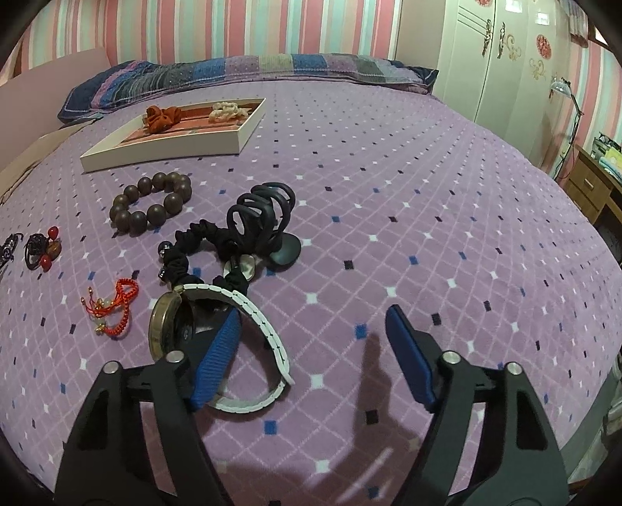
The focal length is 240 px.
The estimated depth of the spot at column 336, row 296 from the camera is 14.8 cm.
Measured point to point, the orange scrunchie located at column 161, row 117 and the spot at column 350, row 85 are 83.7 cm apart.
The watch located at column 165, row 325 sits 9.3 cm from the camera.
Comparing the spot at column 350, row 85 with the orange scrunchie located at column 161, row 117, the object at greater depth is the spot at column 350, row 85.
Comparing the spot at column 413, row 354 and the white tray located at column 163, row 150, the more distant object is the white tray located at column 163, row 150.
Going straight from the spot at column 381, row 239 to the spot at column 413, row 354 covers 12.1 cm.
